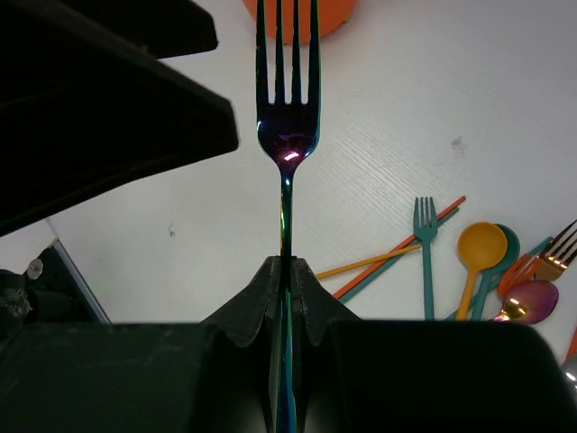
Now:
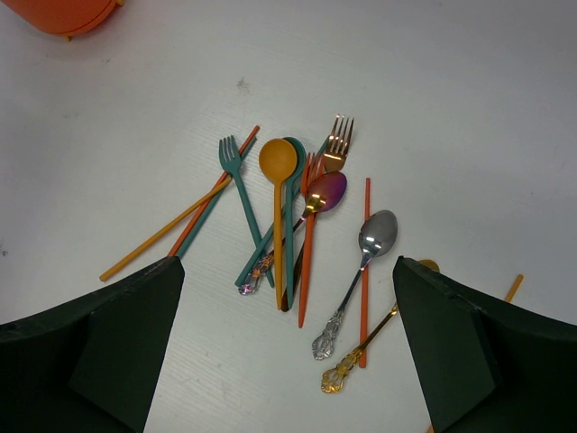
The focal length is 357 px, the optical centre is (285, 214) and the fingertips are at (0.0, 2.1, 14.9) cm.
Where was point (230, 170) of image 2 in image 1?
[420, 236]
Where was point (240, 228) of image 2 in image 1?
[413, 301]
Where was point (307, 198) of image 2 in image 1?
[504, 302]
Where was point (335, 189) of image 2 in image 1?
[540, 302]
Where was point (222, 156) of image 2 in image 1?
[416, 218]
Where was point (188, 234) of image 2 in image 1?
[355, 286]
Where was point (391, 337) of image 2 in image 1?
out of view
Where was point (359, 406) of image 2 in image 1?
out of view
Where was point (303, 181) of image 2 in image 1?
[504, 279]
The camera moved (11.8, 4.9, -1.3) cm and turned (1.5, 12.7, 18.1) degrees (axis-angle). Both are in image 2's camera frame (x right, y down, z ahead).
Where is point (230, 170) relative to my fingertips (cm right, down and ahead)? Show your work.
Same point in image 1: (420, 236)
Lens distortion: small
With the camera's turn undone = (420, 236) rotated by (-1.5, -12.7, -18.1) degrees = (338, 215)
Disparity in x = 338 − 230 = 108 px
Pixels from centre = 338 − 285 = 53 px
Depth = (focal length × move right − pixels from centre × move ahead) ÷ disparity = (357 × 11.8 − 53 × (-1.3)) ÷ 108 = (4212.6 − (-68.9)) ÷ 108 = 4281.5 ÷ 108 = 39.6 cm
Right of the camera = (x − centre x) × depth ÷ focal length = (230 − 285) × 39.6 ÷ 357 = -6.1 cm
Down from the camera = (y − centre y) × depth ÷ focal length = (170 − 214) × 39.6 ÷ 357 = -4.9 cm
From the fingertips = (right, down, depth) − fingertips = (-6.1, -4.9, 39.6) − (0.0, 2.1, 14.9) = (-6.1, -7.0, 24.7) cm
Is that point where the fingertips would close? no
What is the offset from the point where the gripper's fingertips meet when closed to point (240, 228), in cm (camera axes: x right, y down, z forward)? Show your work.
Same point in image 1: (413, 301)
Lens distortion: small
With the camera's turn undone = (413, 301) rotated by (-1.5, -12.7, -18.1) degrees = (351, 276)
Disparity in x = 351 − 240 = 111 px
Pixels from centre = 351 − 285 = 66 px
Depth = (focal length × move right − pixels from centre × move ahead) ÷ disparity = (357 × 11.8 − 66 × (-1.3)) ÷ 111 = (4212.6 − (-85.8)) ÷ 111 = 4298.4 ÷ 111 = 38.7 cm
Right of the camera = (x − centre x) × depth ÷ focal length = (240 − 285) × 38.7 ÷ 357 = -4.9 cm
Down from the camera = (y − centre y) × depth ÷ focal length = (228 − 214) × 38.7 ÷ 357 = 1.5 cm
From the fingertips = (right, down, depth) − fingertips = (-4.9, 1.5, 38.7) − (0.0, 2.1, 14.9) = (-4.9, -0.6, 23.8) cm
Is that point where the fingertips would close? no
